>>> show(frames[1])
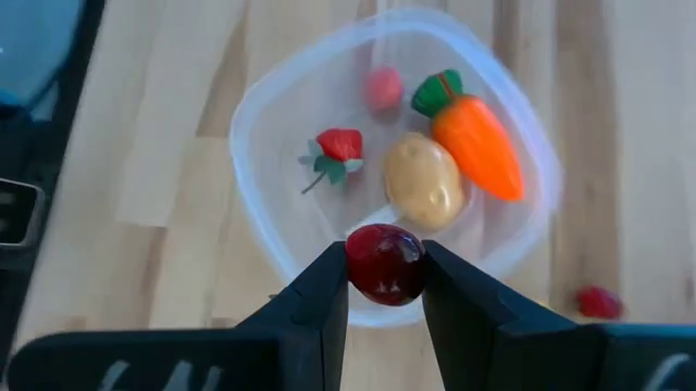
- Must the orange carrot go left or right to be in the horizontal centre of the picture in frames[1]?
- left
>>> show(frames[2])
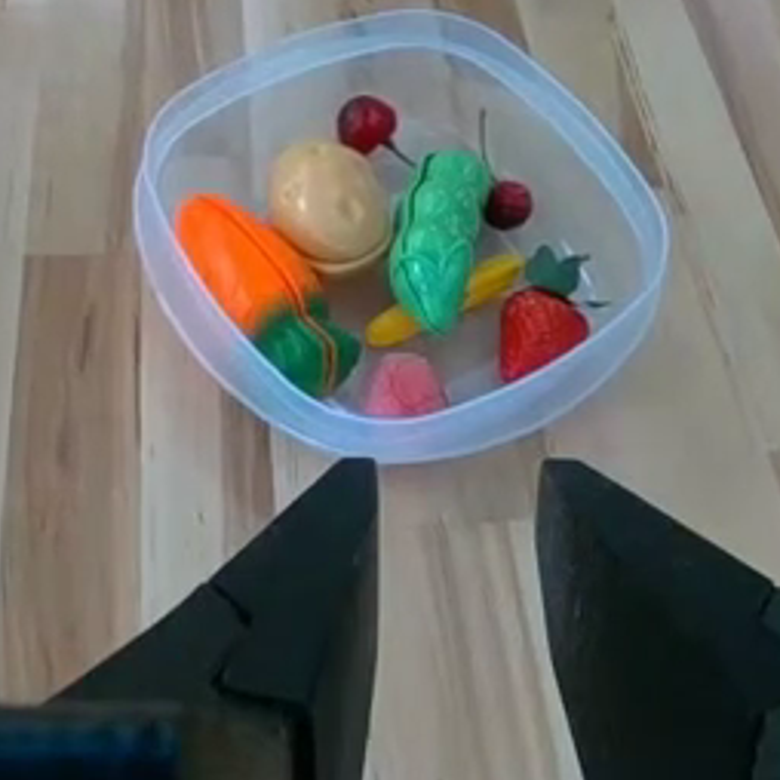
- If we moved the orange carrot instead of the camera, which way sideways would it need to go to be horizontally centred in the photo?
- right
